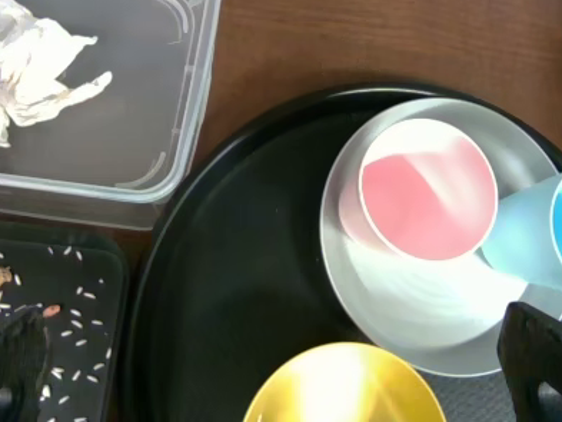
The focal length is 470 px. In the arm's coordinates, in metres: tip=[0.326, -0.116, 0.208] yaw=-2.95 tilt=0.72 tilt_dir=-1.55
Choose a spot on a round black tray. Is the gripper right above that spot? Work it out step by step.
Round black tray: pixel (238, 306)
Where the gripper would land: (226, 299)
Offset right in the image ~ 0.007 m
Offset up in the image ~ -0.004 m
Image right, in the arm's axes = (cos(yaw), sin(yaw)) = (cos(-2.95), sin(-2.95)) = (-0.982, -0.190)
Image up, in the arm's axes = (-sin(yaw), cos(yaw)) = (0.190, -0.982)
Move = offset right * image right + offset up * image up = 0.007 * (-0.982, -0.190) + (-0.004) * (0.190, -0.982) = (-0.008, 0.003) m
Goal = tip + move = (0.326, -0.116) + (-0.008, 0.003) = (0.318, -0.113) m
Distance to move = sqrt((-0.008)**2 + 0.003**2) = 0.009 m
Lined up (within 0.02 m)? 0.009 < 0.02, so yes
